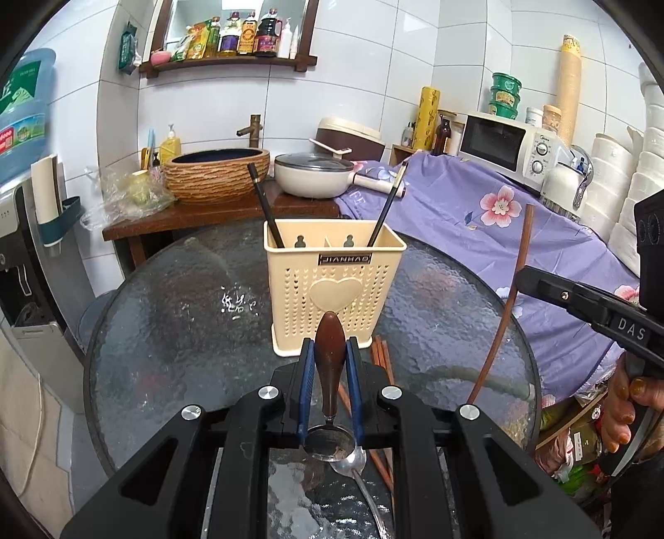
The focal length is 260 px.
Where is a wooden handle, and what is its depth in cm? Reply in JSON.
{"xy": [330, 339], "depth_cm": 10.9}
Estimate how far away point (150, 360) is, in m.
0.261
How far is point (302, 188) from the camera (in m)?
0.774
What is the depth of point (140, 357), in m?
0.261
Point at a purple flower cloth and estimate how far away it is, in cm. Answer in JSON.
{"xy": [467, 210], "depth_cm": 81.7}
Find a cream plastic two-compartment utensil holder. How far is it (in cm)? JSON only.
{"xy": [319, 277], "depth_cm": 24.8}
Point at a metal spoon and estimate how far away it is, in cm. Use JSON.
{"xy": [351, 467], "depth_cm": 19.4}
